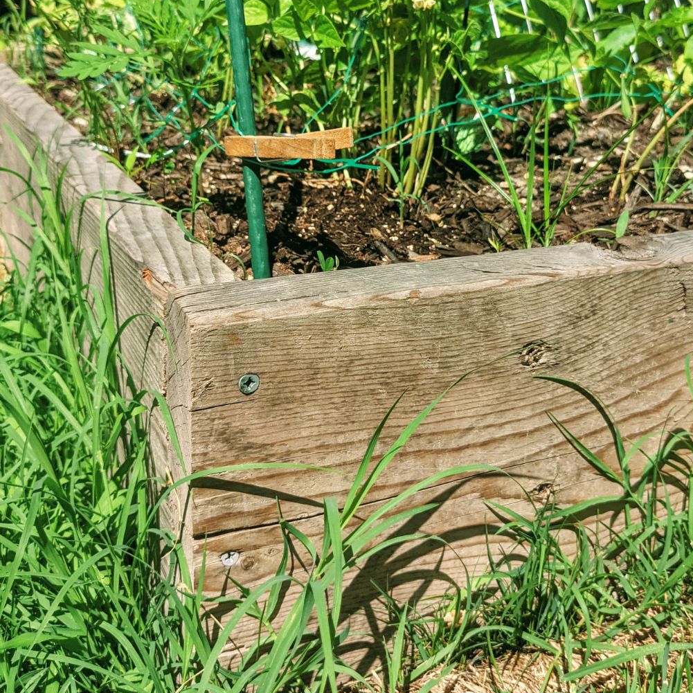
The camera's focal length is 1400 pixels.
Along the viewing direction, how far away is the wooden plant label @ (289, 146)?
A) 103 centimeters
B) 50 centimeters
C) 71 centimeters
Answer:
A
Check the length of the wooden plant label @ (289, 146).
A) 6 centimeters
B) 10 centimeters
Answer:
B
